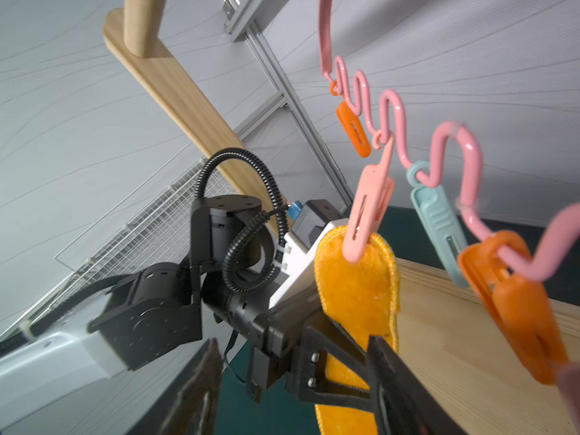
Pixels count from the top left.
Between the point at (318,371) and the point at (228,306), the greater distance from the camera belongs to the point at (228,306).
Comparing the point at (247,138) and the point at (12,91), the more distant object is the point at (247,138).
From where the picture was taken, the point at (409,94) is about 44.3 centimeters away.
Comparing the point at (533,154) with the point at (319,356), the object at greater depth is the point at (533,154).
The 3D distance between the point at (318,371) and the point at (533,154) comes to 44.8 centimeters.
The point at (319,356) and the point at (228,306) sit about 9.0 centimeters from each other.
